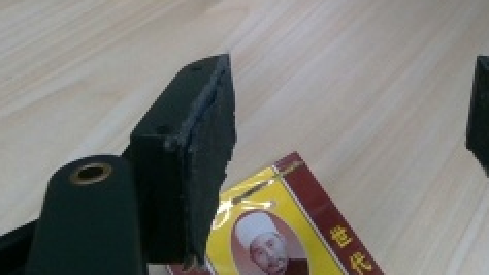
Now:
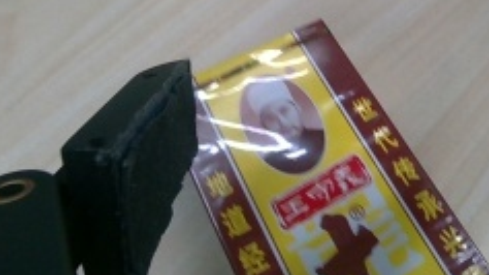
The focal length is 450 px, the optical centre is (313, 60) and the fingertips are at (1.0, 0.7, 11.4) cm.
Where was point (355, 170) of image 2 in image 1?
out of view
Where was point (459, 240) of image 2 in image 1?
out of view
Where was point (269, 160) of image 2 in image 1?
out of view
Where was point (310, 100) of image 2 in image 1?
[292, 230]
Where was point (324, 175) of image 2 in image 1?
out of view
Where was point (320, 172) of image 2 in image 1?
out of view
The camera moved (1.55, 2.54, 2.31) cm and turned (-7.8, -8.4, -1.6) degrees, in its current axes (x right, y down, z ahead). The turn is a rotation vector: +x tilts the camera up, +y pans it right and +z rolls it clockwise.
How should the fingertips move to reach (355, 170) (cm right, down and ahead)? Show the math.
Match in image 1: out of view, so can't triangulate
Depth: about 12.7 cm
Right of the camera = (x - centre x) * depth / focal length = (355 - 313) * 12.7 / 450 = 1.2 cm
Down from the camera = (y - centre y) * depth / focal length = (170 - 60) * 12.7 / 450 = 3.1 cm
Offset = (right, down, depth) - fingertips = (1.2, 3.1, 12.7) - (1.0, 0.7, 11.4) = (0.2, 2.4, 1.3) cm
Is that point where the fingertips would close? no
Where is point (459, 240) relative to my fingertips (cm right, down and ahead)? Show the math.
Match in image 1: out of view, so can't triangulate
Depth: about 11.9 cm
Right of the camera = (x - centre x) * depth / focal length = (459 - 313) * 11.9 / 450 = 3.9 cm
Down from the camera = (y - centre y) * depth / focal length = (240 - 60) * 11.9 / 450 = 4.8 cm
Offset = (right, down, depth) - fingertips = (3.9, 4.8, 11.9) - (1.0, 0.7, 11.4) = (2.9, 4.1, 0.5) cm
Is that point where the fingertips would close? no
